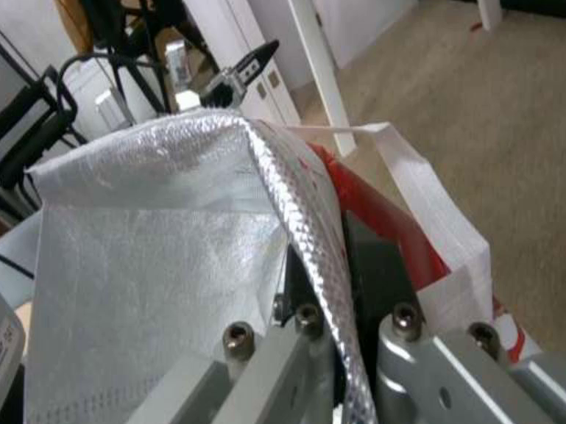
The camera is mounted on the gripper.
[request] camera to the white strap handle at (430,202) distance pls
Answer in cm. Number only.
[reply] 17.2
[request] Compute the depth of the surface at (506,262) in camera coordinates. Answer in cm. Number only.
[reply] 61.3
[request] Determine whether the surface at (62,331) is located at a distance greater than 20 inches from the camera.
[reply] No.
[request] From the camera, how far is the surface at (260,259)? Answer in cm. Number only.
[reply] 17.9
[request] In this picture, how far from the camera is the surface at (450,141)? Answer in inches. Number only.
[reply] 34.5
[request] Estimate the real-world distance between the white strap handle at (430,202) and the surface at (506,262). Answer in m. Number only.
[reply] 0.555
